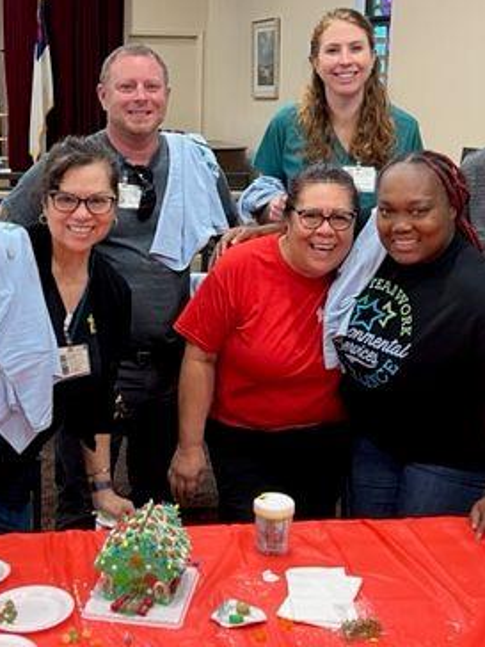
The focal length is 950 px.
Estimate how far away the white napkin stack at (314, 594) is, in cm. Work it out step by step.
Edges: (276, 612), (356, 612)
Actual size ≈ 13.7 cm
Size in pixels = 356 - 276 = 80 px
Depth = focal length × actual size / size in pixels = 950 × 13.7 / 80 = 162.7 cm
